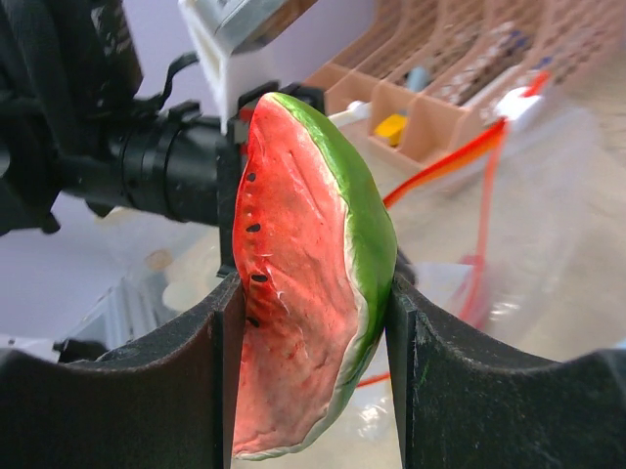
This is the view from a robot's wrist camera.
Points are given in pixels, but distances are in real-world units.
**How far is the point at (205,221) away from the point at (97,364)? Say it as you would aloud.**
Fourteen centimetres

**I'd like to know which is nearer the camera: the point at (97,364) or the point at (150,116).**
The point at (97,364)

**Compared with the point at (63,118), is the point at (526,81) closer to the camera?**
No

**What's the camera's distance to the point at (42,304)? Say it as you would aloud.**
Sixty-four centimetres

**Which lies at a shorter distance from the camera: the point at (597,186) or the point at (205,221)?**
The point at (205,221)

